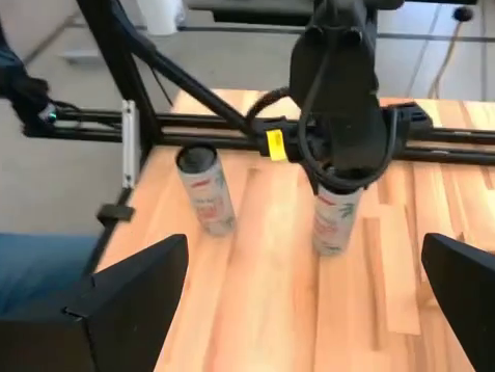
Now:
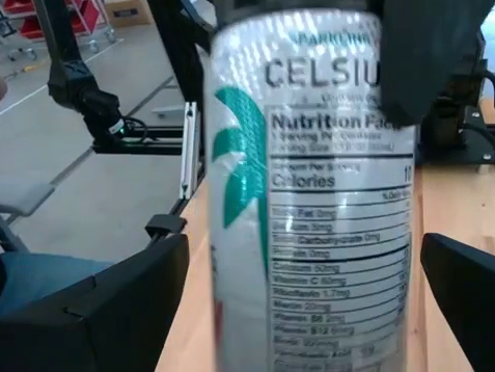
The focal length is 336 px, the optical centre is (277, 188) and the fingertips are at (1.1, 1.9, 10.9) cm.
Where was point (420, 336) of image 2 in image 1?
[314, 292]
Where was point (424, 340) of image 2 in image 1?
[317, 294]
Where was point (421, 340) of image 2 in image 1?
[315, 294]
